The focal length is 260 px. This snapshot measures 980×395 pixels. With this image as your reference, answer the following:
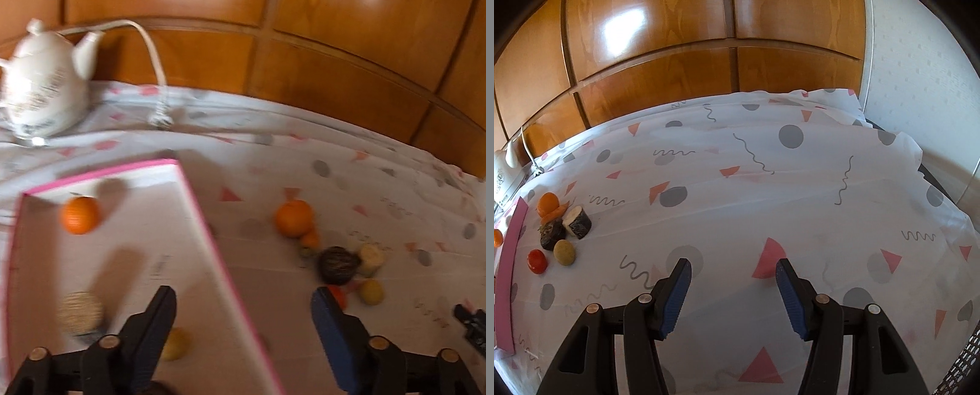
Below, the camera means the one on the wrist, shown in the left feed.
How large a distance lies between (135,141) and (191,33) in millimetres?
228

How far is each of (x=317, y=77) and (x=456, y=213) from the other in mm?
355

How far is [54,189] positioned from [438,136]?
73.8 cm

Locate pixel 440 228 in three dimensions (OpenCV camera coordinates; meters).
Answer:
(0.346, 0.044, 0.355)

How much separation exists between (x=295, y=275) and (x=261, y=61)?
36.4 centimetres

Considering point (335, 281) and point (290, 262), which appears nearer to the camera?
point (335, 281)

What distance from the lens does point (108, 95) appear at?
16.13 inches

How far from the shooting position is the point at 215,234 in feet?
0.842

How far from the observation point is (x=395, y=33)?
1.143 feet

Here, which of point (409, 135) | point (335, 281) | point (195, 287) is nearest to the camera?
point (195, 287)

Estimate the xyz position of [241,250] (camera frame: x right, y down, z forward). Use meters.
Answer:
(-0.001, 0.051, 0.250)

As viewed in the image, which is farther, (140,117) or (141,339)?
(140,117)

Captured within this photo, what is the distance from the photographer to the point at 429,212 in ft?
1.195

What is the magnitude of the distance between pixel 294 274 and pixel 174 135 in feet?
0.744

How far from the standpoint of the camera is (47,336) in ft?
0.470

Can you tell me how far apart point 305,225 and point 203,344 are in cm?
15.5

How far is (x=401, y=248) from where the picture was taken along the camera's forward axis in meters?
0.304

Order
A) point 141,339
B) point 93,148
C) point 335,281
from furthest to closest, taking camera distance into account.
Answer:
point 93,148
point 335,281
point 141,339

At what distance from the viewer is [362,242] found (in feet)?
0.981

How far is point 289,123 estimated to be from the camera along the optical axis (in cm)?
43.4

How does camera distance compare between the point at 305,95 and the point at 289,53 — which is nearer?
the point at 289,53

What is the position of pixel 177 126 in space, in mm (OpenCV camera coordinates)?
(-103, -113, 391)

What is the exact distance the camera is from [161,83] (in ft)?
1.082
